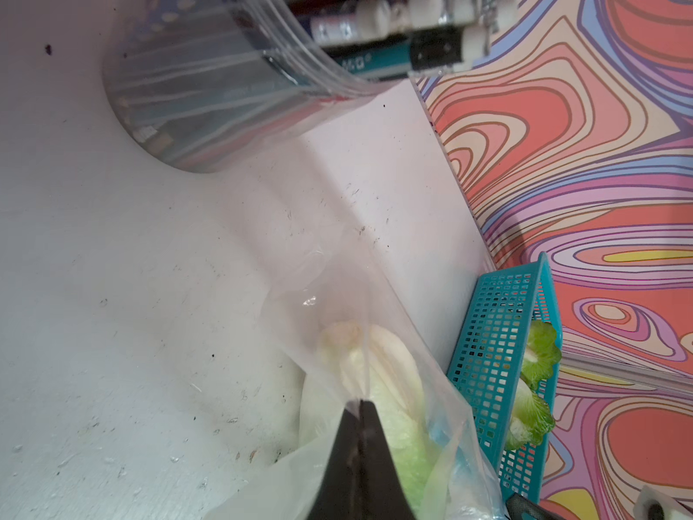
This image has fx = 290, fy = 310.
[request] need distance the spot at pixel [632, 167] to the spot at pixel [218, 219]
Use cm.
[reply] 50.9 centimetres
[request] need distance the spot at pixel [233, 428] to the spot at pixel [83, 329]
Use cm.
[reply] 11.4 centimetres
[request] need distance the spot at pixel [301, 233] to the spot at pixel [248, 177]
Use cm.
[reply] 6.1 centimetres
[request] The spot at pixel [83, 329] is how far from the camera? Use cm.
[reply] 15.9 centimetres
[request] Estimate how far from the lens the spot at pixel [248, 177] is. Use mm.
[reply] 219 millimetres
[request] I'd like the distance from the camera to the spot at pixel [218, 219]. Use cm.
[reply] 20.5 centimetres
